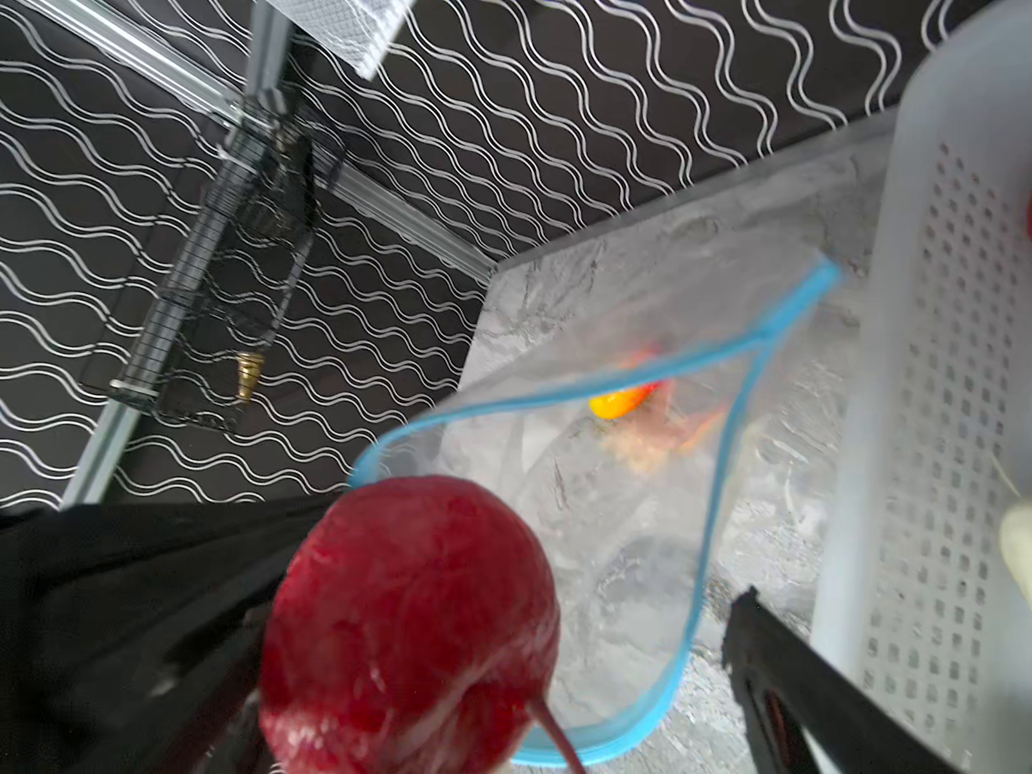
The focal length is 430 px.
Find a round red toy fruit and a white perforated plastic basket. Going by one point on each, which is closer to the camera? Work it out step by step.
Round red toy fruit: pixel (411, 643), depth ~ 7.4 cm
White perforated plastic basket: pixel (1005, 345), depth ~ 20.6 cm
Depths: 7.4 < 20.6
Answer: round red toy fruit
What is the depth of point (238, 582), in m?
0.114
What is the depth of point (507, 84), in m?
0.447
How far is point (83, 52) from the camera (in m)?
0.513
